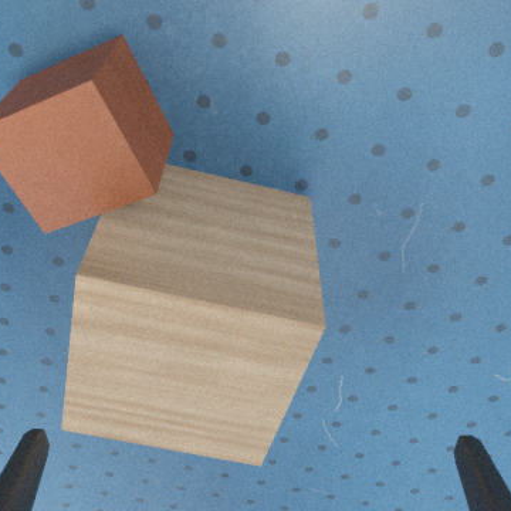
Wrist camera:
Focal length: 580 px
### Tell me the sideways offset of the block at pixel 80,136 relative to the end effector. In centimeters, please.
3.5 cm to the left

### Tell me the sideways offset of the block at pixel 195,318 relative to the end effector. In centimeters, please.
1.1 cm to the left

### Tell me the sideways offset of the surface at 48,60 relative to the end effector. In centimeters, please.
4.9 cm to the left

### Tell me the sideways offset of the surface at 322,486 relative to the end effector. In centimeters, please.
3.2 cm to the right

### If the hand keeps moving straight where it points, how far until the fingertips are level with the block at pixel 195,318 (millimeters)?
12 mm

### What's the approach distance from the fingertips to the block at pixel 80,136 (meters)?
0.032 m

